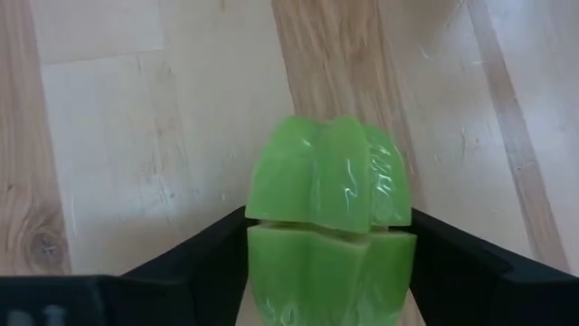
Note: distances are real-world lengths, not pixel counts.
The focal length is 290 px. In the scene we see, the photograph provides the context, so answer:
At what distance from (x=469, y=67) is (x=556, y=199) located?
0.068 meters

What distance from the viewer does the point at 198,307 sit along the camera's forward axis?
2.42 inches

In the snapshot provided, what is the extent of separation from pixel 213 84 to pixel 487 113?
0.112 metres

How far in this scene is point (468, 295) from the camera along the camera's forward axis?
0.211ft

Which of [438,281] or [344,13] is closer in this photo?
[438,281]

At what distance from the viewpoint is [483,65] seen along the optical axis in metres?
0.124

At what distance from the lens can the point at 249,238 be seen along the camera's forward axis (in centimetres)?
8.8

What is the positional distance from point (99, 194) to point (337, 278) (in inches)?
3.25

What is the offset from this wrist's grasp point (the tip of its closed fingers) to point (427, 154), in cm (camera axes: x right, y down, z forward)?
(4.4, -2.4, 0.8)

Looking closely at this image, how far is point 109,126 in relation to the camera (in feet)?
0.329

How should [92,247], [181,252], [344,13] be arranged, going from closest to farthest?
[181,252], [92,247], [344,13]

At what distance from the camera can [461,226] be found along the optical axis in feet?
0.383

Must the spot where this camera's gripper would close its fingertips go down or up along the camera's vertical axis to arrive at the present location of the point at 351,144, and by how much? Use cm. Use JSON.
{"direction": "up", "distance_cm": 2.5}

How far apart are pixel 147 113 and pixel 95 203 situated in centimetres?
3.5

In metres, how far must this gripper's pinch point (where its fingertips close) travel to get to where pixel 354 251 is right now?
0.032

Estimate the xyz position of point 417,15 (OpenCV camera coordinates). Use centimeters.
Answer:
(5.2, -6.3, 12.2)

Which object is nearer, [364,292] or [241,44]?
[364,292]

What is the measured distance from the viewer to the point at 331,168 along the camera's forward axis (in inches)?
3.30

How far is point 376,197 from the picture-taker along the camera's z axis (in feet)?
0.267

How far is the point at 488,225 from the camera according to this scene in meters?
0.119

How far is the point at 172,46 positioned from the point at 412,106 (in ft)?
0.312

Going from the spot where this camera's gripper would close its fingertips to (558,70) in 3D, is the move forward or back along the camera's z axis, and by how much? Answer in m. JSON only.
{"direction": "forward", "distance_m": 0.020}

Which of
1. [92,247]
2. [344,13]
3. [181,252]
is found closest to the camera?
[181,252]

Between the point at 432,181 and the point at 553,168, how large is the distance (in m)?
0.058

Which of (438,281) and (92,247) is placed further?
(92,247)

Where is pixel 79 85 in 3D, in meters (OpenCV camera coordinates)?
(-0.073, -0.028, 0.100)

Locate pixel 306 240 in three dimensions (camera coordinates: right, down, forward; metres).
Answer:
(0.004, 0.021, 0.084)
